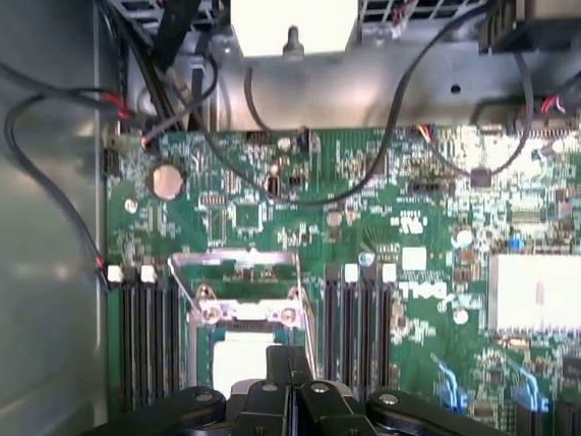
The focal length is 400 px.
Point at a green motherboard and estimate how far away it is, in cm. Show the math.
Location: (482, 342)
Endpoints: (113, 290), (571, 290)
Apparent span = 571 − 113 = 458 px
Real span ≈ 25.9 cm
Distance from the camera = focal length × real span ÷ apparent span = 400 × 25.9 ÷ 458 = 22.6 cm
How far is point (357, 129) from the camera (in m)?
0.23
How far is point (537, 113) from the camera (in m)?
0.21
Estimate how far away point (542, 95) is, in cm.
22.0
